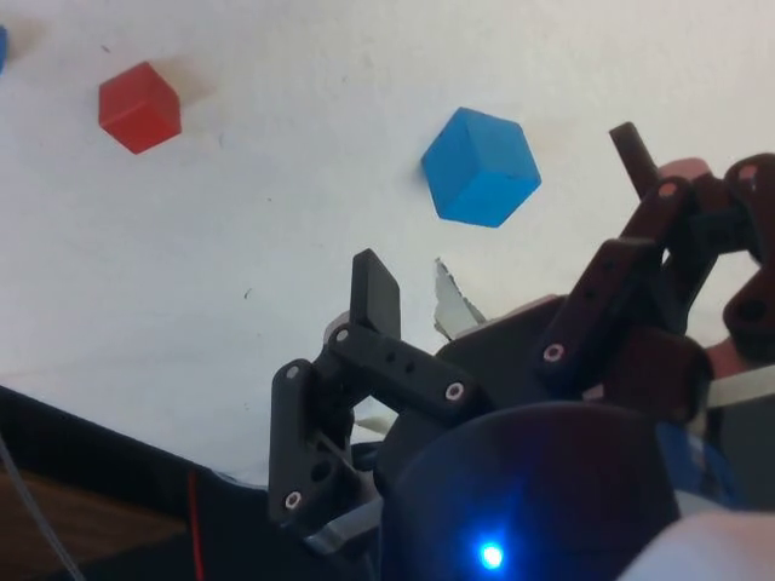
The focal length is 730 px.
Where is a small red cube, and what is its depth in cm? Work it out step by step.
Pixel: (141, 107)
Opposite edges: (101, 128), (175, 91)
Size in the image = sqrt((175 - 101)^2 + (128 - 91)^2) = 83 px
True size: about 4.4 cm
Depth = focal length * true size / size in the image = 730 * 4.4 / 83 = 38.7 cm
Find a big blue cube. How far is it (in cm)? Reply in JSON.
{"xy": [480, 165], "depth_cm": 43.3}
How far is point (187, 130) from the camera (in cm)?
42.5
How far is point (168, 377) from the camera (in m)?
0.68
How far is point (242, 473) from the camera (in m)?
0.94
